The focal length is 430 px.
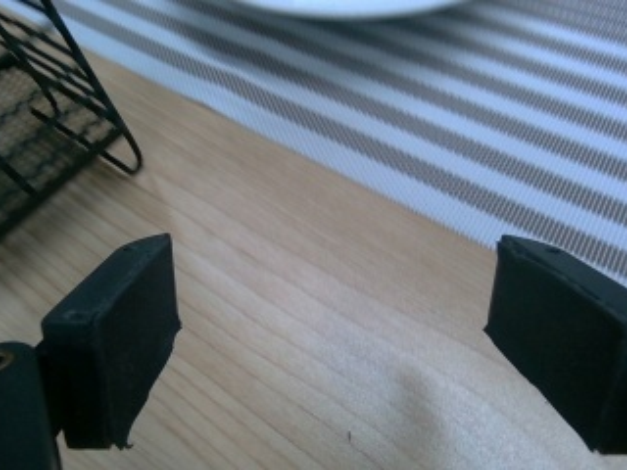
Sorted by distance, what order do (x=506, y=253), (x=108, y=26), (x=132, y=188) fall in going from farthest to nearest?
(x=108, y=26) → (x=132, y=188) → (x=506, y=253)

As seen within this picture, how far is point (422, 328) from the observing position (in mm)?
154

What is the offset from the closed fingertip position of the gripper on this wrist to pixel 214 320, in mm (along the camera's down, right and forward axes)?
(25, -41, 44)

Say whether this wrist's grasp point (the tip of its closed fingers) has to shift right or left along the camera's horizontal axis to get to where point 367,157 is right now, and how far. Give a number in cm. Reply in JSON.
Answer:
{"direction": "right", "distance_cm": 2.0}

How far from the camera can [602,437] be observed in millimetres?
68

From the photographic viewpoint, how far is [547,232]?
172 millimetres

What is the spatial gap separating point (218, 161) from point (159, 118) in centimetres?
4.4

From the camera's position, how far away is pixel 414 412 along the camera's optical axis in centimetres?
14.0

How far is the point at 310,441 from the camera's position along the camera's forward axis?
0.136m

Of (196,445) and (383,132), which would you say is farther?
(383,132)

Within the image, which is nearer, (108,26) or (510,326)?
(510,326)

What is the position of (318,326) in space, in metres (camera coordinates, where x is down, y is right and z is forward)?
(0.033, 0.002, 0.155)

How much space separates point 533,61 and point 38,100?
0.841 feet

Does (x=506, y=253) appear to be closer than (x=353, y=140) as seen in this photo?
Yes

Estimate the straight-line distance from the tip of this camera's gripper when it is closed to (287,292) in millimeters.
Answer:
53

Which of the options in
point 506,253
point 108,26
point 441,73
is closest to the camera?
point 506,253

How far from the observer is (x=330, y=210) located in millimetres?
180

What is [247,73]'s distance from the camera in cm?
22.4

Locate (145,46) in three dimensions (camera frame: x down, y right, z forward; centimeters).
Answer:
(-10.9, -9.6, 24.0)

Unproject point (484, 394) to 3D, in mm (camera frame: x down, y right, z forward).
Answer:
(53, 56, 142)

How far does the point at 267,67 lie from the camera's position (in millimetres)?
226

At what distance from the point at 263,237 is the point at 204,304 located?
0.035 meters

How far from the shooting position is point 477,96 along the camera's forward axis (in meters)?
0.210

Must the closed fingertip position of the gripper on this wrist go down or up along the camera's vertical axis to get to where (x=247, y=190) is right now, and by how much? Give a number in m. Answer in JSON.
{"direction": "up", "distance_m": 0.026}

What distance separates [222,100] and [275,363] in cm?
13.5

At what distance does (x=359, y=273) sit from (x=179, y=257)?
7.2cm

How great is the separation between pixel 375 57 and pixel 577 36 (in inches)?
4.27
